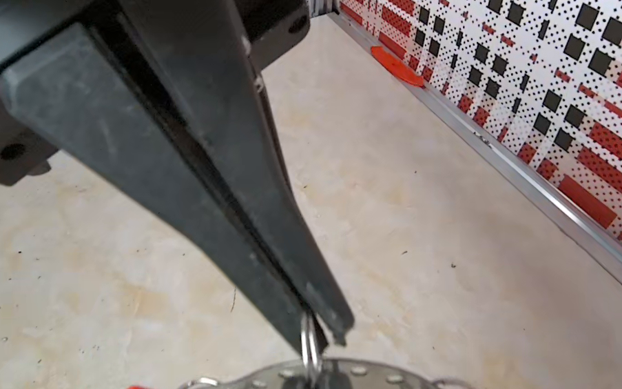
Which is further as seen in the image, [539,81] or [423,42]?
[423,42]

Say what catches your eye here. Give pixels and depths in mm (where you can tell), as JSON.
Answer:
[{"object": "small wire ring", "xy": [310, 347]}, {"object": "table", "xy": [3, 319], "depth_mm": 414}]

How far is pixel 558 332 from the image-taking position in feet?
1.386

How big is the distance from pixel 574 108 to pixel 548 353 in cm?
25.4

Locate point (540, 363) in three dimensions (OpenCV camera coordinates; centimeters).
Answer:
(19.3, 13.1, 40.4)

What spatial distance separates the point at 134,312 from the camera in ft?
1.383

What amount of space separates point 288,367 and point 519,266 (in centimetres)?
40.8

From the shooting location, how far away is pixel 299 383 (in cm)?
9.2

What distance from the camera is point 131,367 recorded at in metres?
0.392

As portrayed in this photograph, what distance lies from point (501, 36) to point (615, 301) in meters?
0.300

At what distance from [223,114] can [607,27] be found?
1.589 ft

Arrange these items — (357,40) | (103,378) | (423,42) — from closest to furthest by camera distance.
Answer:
(103,378), (423,42), (357,40)

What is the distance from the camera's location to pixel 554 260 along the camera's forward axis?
1.542 feet

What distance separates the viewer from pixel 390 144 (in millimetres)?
571

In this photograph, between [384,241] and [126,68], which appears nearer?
[126,68]

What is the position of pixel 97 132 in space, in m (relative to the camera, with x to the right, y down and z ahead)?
(-0.041, -0.012, 0.090)

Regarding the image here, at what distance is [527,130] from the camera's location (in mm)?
578

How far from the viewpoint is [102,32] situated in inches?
3.54
